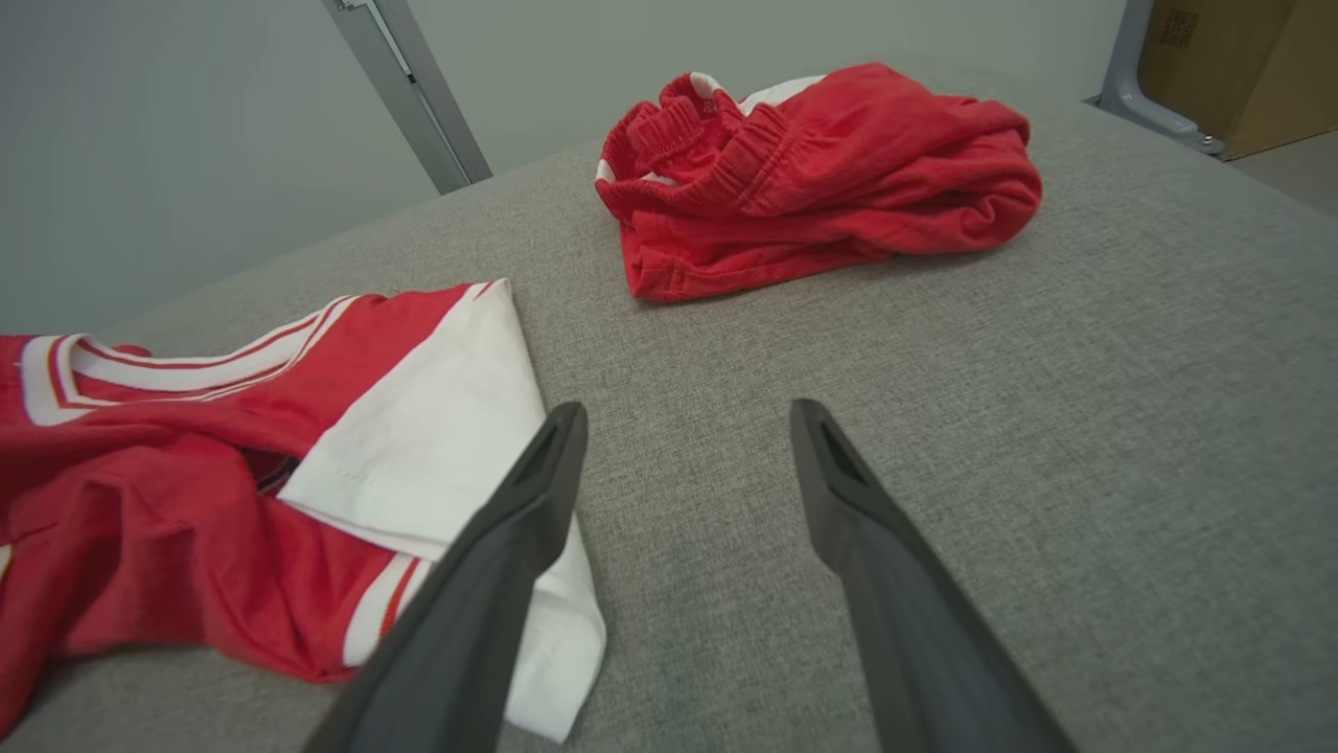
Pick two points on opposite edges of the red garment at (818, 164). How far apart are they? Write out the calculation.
Real span ≈ 16.5 cm
Edges: (603, 201), (1028, 129)
Span in pixels = √((1028 − 603)² + (201 − 129)²) = 431 px
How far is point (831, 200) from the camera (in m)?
0.178
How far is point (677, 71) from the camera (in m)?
0.581
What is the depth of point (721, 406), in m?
0.165
